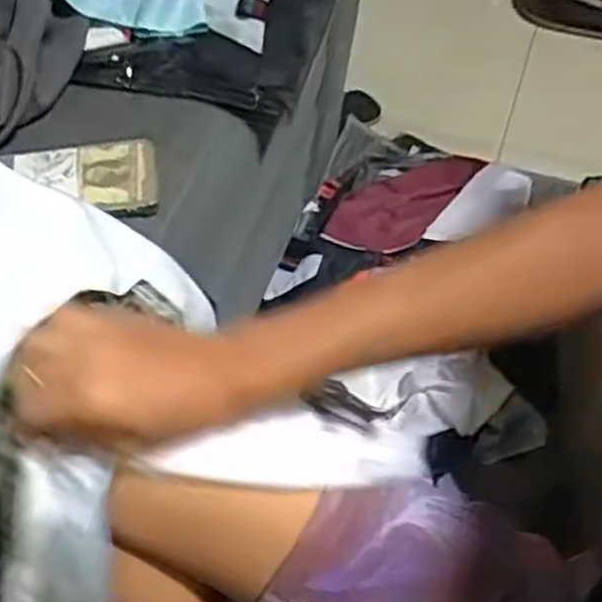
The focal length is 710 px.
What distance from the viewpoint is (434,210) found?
3.585 ft

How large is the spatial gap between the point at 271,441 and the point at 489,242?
15.9cm

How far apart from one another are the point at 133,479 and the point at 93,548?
0.158 ft

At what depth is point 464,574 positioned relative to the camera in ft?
1.429

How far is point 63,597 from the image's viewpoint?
0.378 metres

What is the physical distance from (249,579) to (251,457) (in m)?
0.085

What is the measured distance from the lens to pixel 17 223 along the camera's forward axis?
50.7 centimetres

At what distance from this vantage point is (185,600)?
0.463 meters

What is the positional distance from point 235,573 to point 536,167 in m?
0.989

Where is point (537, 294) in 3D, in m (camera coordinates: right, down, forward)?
(0.117, 0.002, 0.398)

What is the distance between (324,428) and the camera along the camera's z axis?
456 millimetres

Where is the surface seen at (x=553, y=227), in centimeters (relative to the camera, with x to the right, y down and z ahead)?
(12.2, -3.1, 39.7)

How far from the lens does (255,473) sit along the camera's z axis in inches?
15.88

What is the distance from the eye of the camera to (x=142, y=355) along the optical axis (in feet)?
1.181

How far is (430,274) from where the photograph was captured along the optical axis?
1.282 feet

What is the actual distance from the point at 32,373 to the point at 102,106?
383 millimetres

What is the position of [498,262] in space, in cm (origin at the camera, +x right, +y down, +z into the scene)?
(9.6, -1.4, 39.5)
